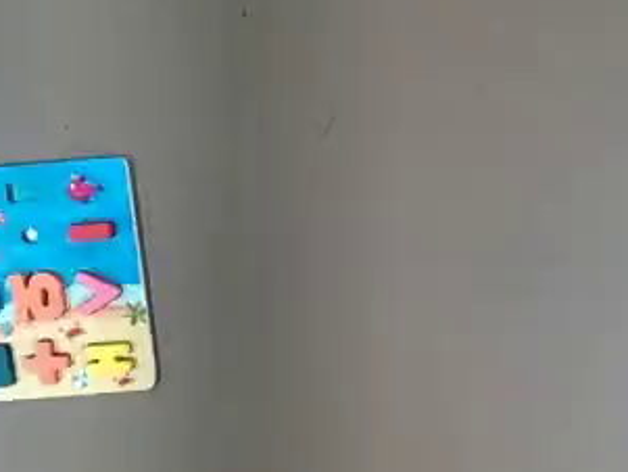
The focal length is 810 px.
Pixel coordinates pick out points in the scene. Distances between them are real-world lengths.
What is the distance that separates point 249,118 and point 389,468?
0.288m

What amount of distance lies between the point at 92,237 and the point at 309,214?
6.39 inches

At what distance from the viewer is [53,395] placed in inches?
25.25

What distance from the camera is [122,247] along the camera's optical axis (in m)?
0.622

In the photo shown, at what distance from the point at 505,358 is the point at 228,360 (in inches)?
8.35

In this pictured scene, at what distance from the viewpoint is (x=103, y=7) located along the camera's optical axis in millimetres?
609

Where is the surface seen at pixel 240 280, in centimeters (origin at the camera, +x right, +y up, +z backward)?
(-5.3, -3.4, -61.9)

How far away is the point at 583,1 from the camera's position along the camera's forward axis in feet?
1.861

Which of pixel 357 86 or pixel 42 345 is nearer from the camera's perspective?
pixel 357 86

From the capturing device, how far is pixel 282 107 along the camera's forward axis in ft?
1.974

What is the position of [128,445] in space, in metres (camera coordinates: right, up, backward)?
(-0.143, -0.164, -0.643)

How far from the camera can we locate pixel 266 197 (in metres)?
0.610

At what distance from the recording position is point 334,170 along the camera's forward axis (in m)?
0.602

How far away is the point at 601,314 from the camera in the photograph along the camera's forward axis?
589 mm

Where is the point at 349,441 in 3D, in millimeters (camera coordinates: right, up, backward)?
(28, -160, -622)

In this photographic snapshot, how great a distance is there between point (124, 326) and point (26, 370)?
85 mm

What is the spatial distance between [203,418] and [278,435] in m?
0.059

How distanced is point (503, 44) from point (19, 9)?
350mm

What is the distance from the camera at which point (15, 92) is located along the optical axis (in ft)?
2.044
